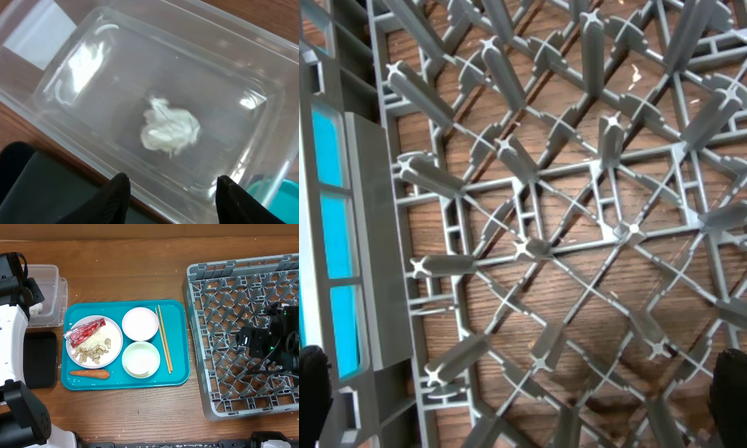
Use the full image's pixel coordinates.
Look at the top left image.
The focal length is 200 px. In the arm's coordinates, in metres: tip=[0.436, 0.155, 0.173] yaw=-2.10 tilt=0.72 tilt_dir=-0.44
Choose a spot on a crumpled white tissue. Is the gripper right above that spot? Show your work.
Crumpled white tissue: at (168, 132)
Where the gripper would land: (183, 173)
Gap right in the image ≈ -0.018 m
Gap up in the image ≈ 0.050 m
Image right, in the arm's axes = (cos(yaw), sin(yaw)) = (cos(-2.10), sin(-2.10)) = (-0.505, -0.863)
Image up, in the arm's axes = (-sin(yaw), cos(yaw)) = (0.863, -0.505)
Move = gap right × image right + gap up × image up = -0.018 × (-0.505, -0.863) + 0.050 × (0.863, -0.505) = (0.052, -0.010) m
Target = tip + move = (0.436, 0.155) + (0.052, -0.010) = (0.488, 0.145) m
Length of the move = √(0.052² + (-0.010)²) = 0.053 m
Lined up (within 0.02 m)? 0.053 ≥ 0.02, so no
